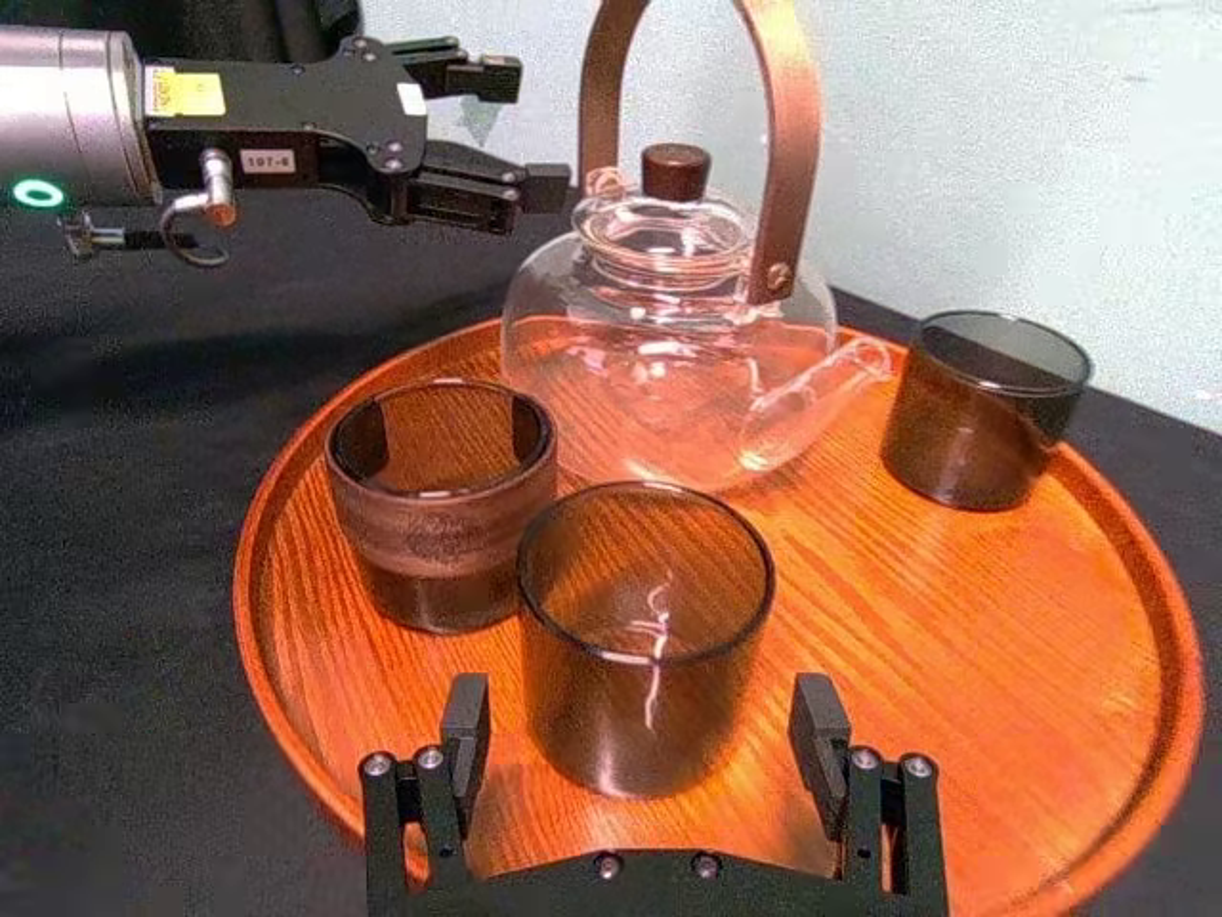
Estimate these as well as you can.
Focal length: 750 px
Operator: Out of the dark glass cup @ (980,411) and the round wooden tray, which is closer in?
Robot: The round wooden tray.
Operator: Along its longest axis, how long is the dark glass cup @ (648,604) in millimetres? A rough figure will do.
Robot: About 85 mm.
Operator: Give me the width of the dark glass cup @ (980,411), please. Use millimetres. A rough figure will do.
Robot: About 62 mm.
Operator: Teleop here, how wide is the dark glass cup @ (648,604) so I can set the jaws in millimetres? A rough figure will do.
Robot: About 56 mm.
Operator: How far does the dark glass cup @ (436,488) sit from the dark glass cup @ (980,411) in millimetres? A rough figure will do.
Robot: About 209 mm.
